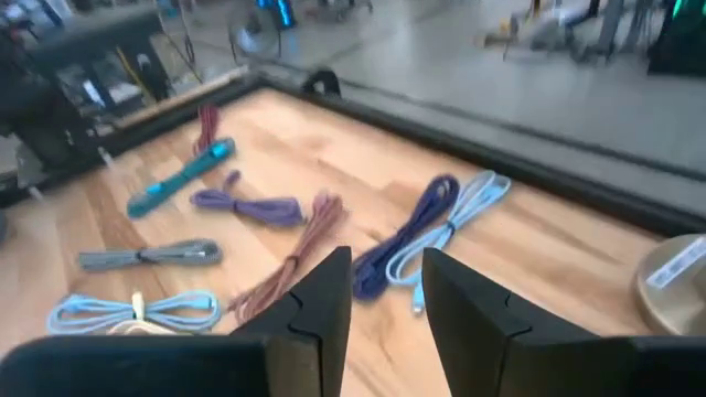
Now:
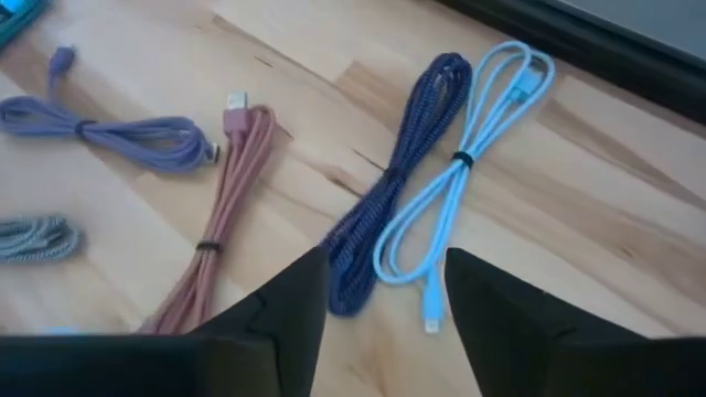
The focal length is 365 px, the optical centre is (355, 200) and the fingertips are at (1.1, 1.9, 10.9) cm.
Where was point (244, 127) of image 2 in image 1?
[323, 203]
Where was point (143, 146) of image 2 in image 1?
[265, 211]
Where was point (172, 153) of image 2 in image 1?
[279, 214]
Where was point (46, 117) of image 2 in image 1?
[219, 198]
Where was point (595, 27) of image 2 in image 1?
[537, 165]
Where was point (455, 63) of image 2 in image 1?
[449, 179]
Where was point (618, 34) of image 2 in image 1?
[547, 166]
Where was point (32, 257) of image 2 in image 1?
[195, 258]
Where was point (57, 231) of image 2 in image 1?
[211, 247]
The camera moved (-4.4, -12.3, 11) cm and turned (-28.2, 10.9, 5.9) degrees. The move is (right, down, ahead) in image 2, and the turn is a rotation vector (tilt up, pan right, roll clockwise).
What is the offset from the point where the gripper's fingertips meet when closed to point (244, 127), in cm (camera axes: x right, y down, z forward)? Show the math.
Same point in image 1: (323, 203)
Lens distortion: small
With the camera's turn undone = (323, 203) rotated by (28.2, -10.9, -5.9) degrees = (231, 12)
Disparity in y = 12 - 127 = -115 px
Pixels from centre = 12 - 200 = -188 px
Depth = (focal length * move down - pixels from centre * move ahead) / disparity = (365 * (-12.3) - (-188) * 11) / (-115) = (-4489.5 - (-2068)) / (-115) = -2421.5 / (-115) = 21.1 cm
Right of the camera = (x - centre x) * depth / focal length = (244 - 355) * 21.1 / 365 = -6.4 cm
Down from the camera = (y - centre y) * depth / focal length = (127 - 200) * 21.1 / 365 = -4.2 cm
From the fingertips = (right, down, depth) - fingertips = (-6.4, -4.2, 21.1) - (1.1, 1.9, 10.9) = (-7.5, -6.1, 10.2) cm
Between the fingers? no
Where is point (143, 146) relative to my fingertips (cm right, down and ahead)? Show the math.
Same point in image 1: (265, 211)
Lens distortion: small
With the camera's turn undone = (265, 211) rotated by (28.2, -10.9, -5.9) degrees = (161, 27)
Disparity in y = 27 - 146 = -119 px
Pixels from centre = 27 - 200 = -173 px
Depth = (focal length * move down - pixels from centre * move ahead) / disparity = (365 * (-12.3) - (-173) * 11) / (-119) = (-4489.5 - (-1903)) / (-119) = -2586.5 / (-119) = 21.7 cm
Right of the camera ~ -12.7 cm
Down from the camera ~ -3.3 cm
From the fingertips = (right, down, depth) - fingertips = (-12.7, -3.3, 21.7) - (1.1, 1.9, 10.9) = (-13.8, -5.2, 10.8) cm
Between the fingers? no
